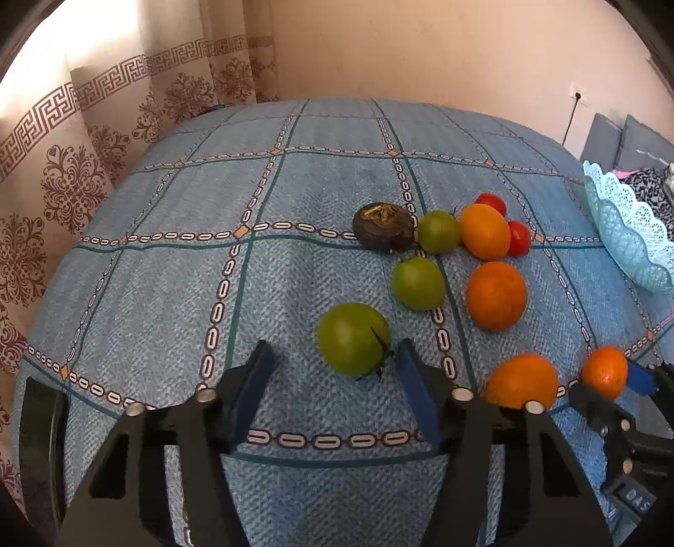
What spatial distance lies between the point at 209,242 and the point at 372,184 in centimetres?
14.4

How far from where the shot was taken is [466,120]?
1.183 feet

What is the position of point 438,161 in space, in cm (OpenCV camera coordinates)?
(11.5, -12.8, 24.8)

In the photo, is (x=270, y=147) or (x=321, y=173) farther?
(x=270, y=147)

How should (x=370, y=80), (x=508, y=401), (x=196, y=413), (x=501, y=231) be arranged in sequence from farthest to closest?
(x=370, y=80), (x=501, y=231), (x=508, y=401), (x=196, y=413)

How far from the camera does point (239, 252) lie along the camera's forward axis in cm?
16.2

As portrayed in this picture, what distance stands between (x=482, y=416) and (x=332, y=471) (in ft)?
0.226

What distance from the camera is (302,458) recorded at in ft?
0.306

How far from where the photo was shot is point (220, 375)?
0.373 ft

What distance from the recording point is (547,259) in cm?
16.3

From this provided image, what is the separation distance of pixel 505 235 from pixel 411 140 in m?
0.193

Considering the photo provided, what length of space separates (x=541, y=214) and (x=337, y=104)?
0.361m

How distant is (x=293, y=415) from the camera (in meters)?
0.105

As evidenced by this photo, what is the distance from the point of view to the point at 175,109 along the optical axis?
40.9 centimetres

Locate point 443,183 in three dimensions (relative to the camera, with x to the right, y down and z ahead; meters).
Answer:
(0.105, -0.091, 0.221)

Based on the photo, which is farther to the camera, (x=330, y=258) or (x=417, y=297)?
(x=330, y=258)

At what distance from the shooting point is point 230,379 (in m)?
0.082

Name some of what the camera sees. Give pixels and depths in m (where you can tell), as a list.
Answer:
- patterned curtain [84,139]
- dark brown fruit [383,227]: 0.155 m
- green tomato [354,338]: 0.100 m
- blue patterned bedspread [168,294]: 0.143 m
